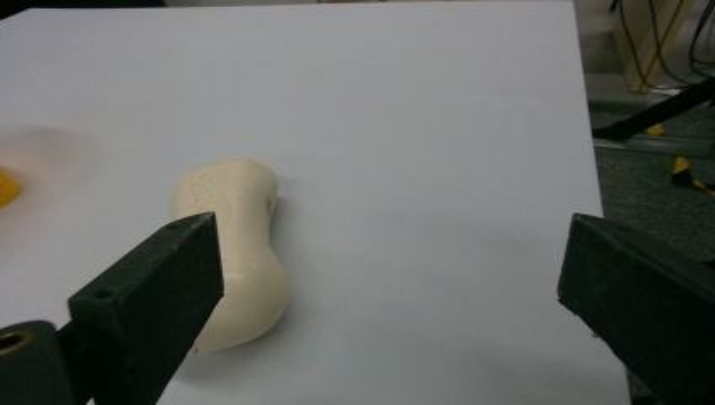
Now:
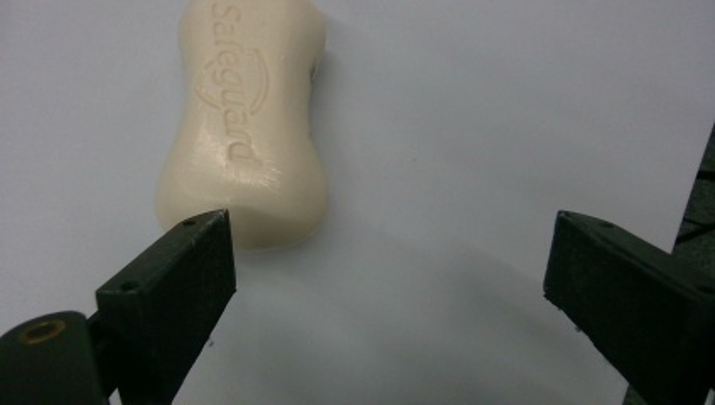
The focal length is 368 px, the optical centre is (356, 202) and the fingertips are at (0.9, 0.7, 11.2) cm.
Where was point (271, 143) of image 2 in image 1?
[234, 246]
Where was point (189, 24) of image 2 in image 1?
[174, 191]
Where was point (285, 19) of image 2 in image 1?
[243, 171]
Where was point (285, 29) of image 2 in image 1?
[243, 177]
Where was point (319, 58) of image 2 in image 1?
[274, 196]
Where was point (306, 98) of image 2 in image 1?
[264, 221]
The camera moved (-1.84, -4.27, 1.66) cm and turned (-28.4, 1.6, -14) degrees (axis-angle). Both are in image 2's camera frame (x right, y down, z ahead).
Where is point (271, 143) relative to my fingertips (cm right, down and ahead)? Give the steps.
Same point in image 1: (234, 246)
Lens distortion: small
With the camera's turn undone = (234, 246) rotated by (28.4, -1.6, 14) degrees = (227, 21)
Shift in y = 21 - 143 = -122 px
Pixels from centre = 21 - 202 = -181 px
Depth = (focal length · move down - pixels from centre · move ahead) / shift = (368 · (-4.27) - (-181) · 1.66) / (-122) = (-1571.36 - (-300.46)) / (-122) = -1270.9 / (-122) = 10.4 cm
Right of the camera = (x - centre x) · depth / focal length = (271 - 356) · 10.4 / 368 = -2.4 cm
Down from the camera = (y - centre y) · depth / focal length = (143 - 202) · 10.4 / 368 = -1.7 cm
From the fingertips = (right, down, depth) - fingertips = (-2.4, -1.7, 10.4) - (0.9, 0.7, 11.2) = (-3.3, -2.4, -0.8) cm
Would the fingertips close on that exact spot? no
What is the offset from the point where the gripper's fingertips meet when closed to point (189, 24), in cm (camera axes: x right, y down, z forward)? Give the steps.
Same point in image 1: (174, 191)
Lens distortion: small
With the camera's turn undone = (174, 191) rotated by (28.4, -1.6, 14) degrees = (159, -71)
Shift in y = -71 - 24 = -95 px
Pixels from centre = -71 - 202 = -273 px
Depth = (focal length · move down - pixels from centre · move ahead) / shift = (368 · (-4.27) - (-273) · 1.66) / (-95) = (-1571.36 - (-453.18)) / (-95) = -1118.18 / (-95) = 11.8 cm
Right of the camera = (x - centre x) · depth / focal length = (189 - 356) · 11.8 / 368 = -5.4 cm
Down from the camera = (y - centre y) · depth / focal length = (24 - 202) · 11.8 / 368 = -5.7 cm
From the fingertips = (right, down, depth) - fingertips = (-5.4, -5.7, 11.8) - (0.9, 0.7, 11.2) = (-6.3, -6.4, 0.6) cm
Would the fingertips close on that exact spot? no
